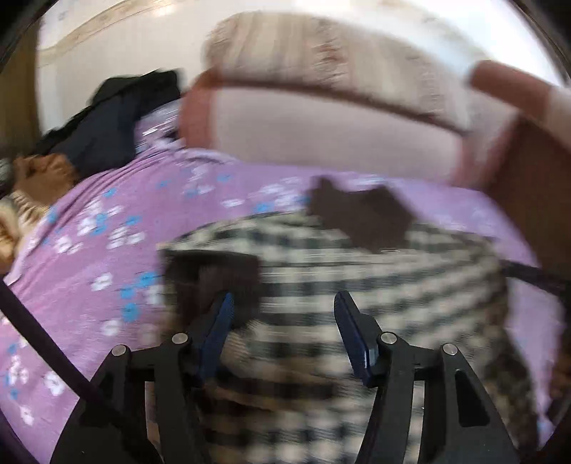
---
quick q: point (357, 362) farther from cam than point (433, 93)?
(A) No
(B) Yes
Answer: (A)
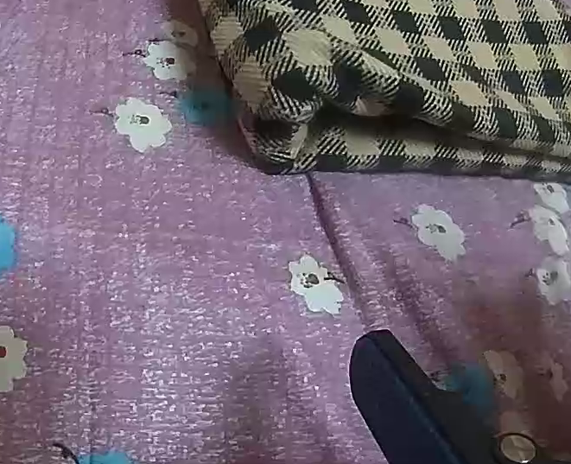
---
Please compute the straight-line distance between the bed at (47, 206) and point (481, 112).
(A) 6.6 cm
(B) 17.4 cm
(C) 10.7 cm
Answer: (B)
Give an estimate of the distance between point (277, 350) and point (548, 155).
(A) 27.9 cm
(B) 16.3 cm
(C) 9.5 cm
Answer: (B)
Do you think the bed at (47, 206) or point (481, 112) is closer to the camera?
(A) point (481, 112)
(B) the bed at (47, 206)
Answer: (B)
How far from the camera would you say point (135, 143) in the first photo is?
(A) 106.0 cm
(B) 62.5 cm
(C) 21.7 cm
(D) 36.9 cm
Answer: (D)
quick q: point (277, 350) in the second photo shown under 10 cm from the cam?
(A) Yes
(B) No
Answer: (B)
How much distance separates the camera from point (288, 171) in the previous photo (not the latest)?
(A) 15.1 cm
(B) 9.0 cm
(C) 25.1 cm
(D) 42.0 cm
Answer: (D)
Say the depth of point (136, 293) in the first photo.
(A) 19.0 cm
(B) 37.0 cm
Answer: (A)
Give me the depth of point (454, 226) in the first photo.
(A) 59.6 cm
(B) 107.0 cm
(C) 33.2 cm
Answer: (C)
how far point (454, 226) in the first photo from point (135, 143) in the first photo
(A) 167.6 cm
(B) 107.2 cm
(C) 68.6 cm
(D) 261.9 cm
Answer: (C)
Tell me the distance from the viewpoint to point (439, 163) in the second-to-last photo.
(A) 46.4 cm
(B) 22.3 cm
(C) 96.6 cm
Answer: (A)
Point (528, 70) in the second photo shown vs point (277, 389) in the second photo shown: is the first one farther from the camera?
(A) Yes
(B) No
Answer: (A)
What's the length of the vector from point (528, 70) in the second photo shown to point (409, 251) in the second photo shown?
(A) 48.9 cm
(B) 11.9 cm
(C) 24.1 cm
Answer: (B)
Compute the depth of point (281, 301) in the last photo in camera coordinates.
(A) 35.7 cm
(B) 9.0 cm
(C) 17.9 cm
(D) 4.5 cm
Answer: (C)
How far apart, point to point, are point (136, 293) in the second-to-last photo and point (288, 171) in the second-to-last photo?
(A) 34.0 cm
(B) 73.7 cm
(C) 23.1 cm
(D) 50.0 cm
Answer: (A)
